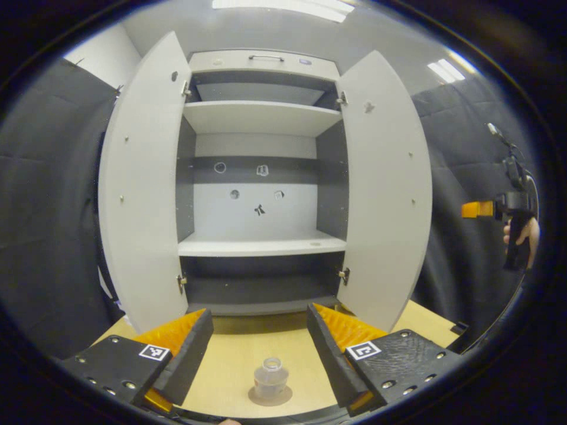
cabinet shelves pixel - (259,245)
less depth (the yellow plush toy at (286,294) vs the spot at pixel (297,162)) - No yellow plush toy in view.
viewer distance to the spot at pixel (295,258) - 764 mm.
